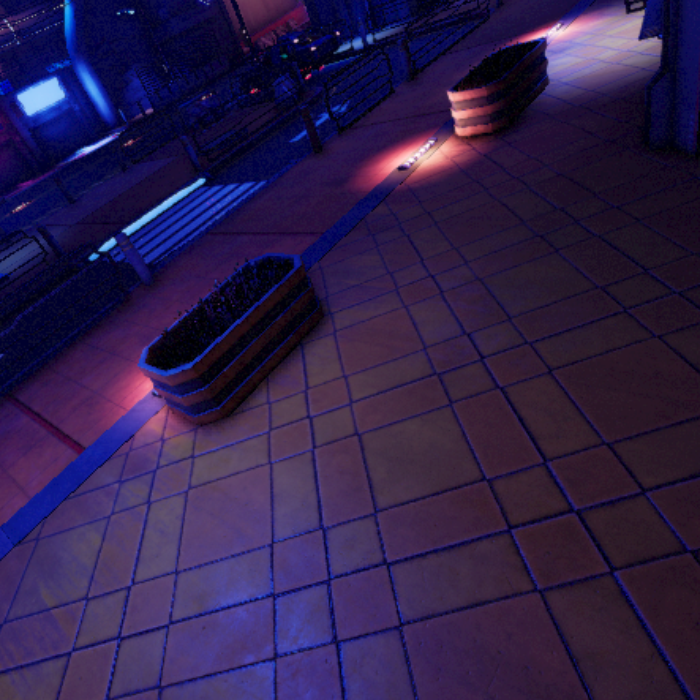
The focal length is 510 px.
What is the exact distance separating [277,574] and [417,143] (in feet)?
29.7

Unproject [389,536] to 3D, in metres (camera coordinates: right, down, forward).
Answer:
(0.28, 1.40, 3.80)

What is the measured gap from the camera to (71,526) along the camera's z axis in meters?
4.91

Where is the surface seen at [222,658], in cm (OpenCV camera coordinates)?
(-91, 217, 343)

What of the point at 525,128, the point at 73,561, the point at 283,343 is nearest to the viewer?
the point at 73,561

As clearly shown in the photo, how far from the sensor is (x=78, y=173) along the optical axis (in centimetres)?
2670

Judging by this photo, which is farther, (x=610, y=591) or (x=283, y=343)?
(x=283, y=343)

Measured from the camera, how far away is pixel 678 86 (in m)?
6.45

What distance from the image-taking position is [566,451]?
393 centimetres

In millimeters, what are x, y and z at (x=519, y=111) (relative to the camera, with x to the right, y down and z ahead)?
(2938, -4226, 9455)

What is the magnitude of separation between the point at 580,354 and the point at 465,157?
18.0 feet

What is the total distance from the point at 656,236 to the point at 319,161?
26.1 ft

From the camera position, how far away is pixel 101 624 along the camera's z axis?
391cm

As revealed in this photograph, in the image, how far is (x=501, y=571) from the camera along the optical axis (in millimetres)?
3370

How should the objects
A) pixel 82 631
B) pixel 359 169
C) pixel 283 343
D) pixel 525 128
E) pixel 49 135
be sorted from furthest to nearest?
pixel 49 135 > pixel 359 169 > pixel 525 128 > pixel 283 343 > pixel 82 631

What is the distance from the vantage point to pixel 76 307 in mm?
10463

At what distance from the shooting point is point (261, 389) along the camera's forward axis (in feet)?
18.7

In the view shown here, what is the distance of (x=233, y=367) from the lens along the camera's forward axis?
211 inches

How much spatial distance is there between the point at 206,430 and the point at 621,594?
400cm

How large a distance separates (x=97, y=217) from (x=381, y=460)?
591 inches

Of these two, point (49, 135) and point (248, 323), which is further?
point (49, 135)

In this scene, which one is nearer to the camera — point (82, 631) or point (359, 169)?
point (82, 631)

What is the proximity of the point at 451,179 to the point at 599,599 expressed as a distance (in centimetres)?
686
